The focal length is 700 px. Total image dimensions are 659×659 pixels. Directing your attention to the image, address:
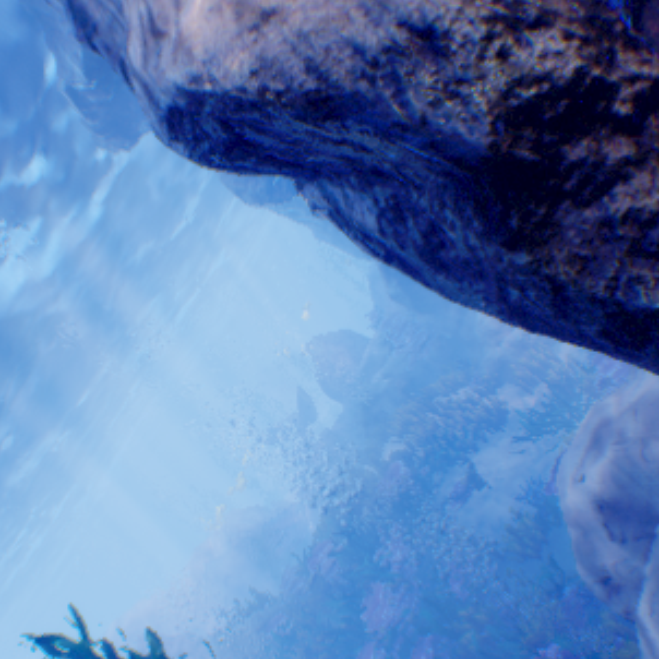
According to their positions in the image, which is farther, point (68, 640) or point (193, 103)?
point (68, 640)

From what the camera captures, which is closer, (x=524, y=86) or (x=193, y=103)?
(x=524, y=86)

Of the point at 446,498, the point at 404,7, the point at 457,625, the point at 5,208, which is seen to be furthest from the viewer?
the point at 446,498

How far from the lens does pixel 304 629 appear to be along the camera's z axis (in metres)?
17.1

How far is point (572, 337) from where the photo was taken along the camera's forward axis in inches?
169

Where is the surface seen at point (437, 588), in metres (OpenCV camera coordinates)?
(2.22, 5.45, 14.26)

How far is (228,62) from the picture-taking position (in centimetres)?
295

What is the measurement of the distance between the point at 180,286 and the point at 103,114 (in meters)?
26.0

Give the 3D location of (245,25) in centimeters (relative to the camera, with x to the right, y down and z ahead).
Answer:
(-35, -120, 295)

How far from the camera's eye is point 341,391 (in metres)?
29.8

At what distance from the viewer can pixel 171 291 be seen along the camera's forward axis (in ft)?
125

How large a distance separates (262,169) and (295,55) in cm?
117

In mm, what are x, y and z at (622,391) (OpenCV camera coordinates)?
(3000, 692, 7452)

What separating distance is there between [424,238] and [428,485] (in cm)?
1392

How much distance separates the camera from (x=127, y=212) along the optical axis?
23016 millimetres

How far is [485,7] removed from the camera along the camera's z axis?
2.68 meters

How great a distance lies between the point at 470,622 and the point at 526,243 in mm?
11522

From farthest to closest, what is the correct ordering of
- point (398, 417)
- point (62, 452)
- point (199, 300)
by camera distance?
1. point (199, 300)
2. point (62, 452)
3. point (398, 417)

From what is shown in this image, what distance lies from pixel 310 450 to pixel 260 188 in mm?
14573

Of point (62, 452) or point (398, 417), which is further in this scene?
point (62, 452)

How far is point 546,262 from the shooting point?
2.82 metres

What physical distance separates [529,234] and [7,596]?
2091 inches

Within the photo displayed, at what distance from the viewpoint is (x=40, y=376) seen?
2400cm
